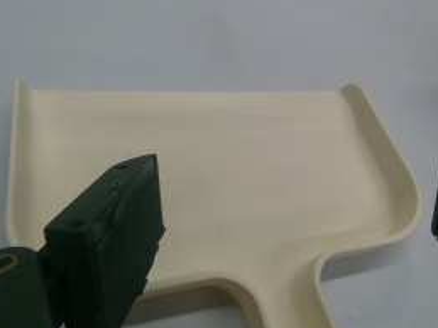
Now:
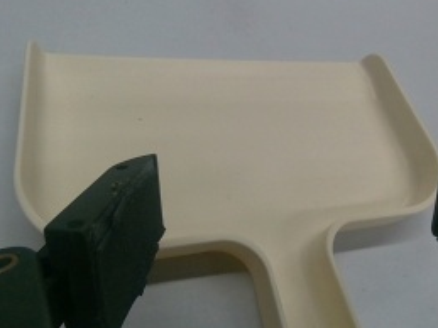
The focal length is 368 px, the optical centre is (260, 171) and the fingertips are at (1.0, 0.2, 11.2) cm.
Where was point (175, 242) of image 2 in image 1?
[166, 281]
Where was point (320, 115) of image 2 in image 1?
[303, 145]
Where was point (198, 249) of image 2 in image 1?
[188, 285]
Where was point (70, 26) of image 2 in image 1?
[56, 61]
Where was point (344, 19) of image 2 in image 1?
[321, 48]
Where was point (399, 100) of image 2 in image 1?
[378, 129]
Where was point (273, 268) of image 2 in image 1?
[262, 300]
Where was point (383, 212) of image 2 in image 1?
[366, 241]
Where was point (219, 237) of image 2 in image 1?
[207, 273]
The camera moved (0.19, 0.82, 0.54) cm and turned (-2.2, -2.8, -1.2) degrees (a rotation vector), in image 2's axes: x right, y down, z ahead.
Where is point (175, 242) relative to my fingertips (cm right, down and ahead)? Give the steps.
Match in image 1: (166, 281)
Lens distortion: small
With the camera's turn undone = (166, 281) rotated by (2.2, 2.8, 1.2) degrees = (184, 263)
Parallax in y = 263 - 242 = 21 px
Pixels from centre = 263 - 171 = 92 px
Depth = (focal length × move down - pixels from centre × move ahead) / parallax = (368 × 0.82 - 92 × 0.54) / 21 = (301.76 - 49.68) / 21 = 252.08 / 21 = 12.0 cm
Right of the camera = (x - centre x) × depth / focal length = (175 - 260) × 12.0 / 368 = -2.8 cm
Down from the camera = (y - centre y) × depth / focal length = (242 - 171) × 12.0 / 368 = 2.3 cm
From the fingertips = (right, down, depth) - fingertips = (-2.8, 2.3, 12.0) - (1.0, 0.2, 11.2) = (-3.8, 2.1, 0.8) cm
Between the fingers? no
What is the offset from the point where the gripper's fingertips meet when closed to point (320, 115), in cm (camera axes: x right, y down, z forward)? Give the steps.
Match in image 1: (303, 145)
Lens distortion: small
With the camera's turn undone = (303, 145) rotated by (2.2, 2.8, 1.2) degrees = (322, 132)
Parallax in y = 132 - 115 = 17 px
Pixels from centre = 132 - 171 = -39 px
Depth = (focal length × move down - pixels from centre × move ahead) / parallax = (368 × 0.82 - (-39) × 0.54) / 17 = (301.76 - (-21.06)) / 17 = 322.82 / 17 = 19.0 cm
Right of the camera = (x - centre x) × depth / focal length = (320 - 260) × 19.0 / 368 = 3.1 cm
Down from the camera = (y - centre y) × depth / focal length = (115 - 171) × 19.0 / 368 = -2.9 cm
From the fingertips = (right, down, depth) - fingertips = (3.1, -2.9, 19.0) - (1.0, 0.2, 11.2) = (2.1, -3.1, 7.8) cm
Between the fingers? no
